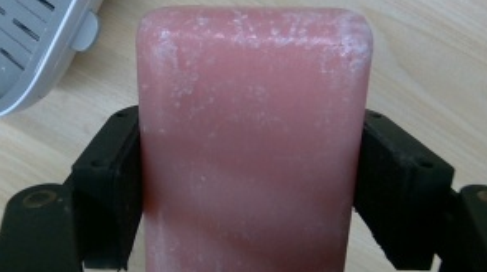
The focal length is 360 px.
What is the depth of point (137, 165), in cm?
8.0
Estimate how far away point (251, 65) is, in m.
0.067
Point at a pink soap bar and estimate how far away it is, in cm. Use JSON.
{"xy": [251, 73], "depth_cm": 6.8}
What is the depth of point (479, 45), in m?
0.195
